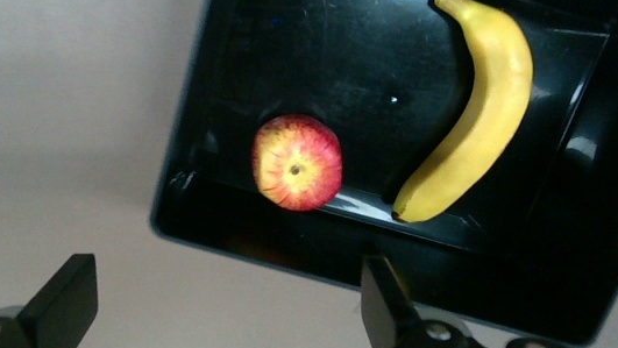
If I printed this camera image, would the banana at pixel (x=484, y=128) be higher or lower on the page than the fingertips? Higher.
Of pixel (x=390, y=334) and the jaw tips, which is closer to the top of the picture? The jaw tips.
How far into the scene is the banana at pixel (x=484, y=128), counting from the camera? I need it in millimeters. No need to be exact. 340 millimetres.
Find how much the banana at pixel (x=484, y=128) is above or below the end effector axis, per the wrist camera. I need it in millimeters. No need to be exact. Up: 32 millimetres.
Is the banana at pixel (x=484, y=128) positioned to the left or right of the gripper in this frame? Right.
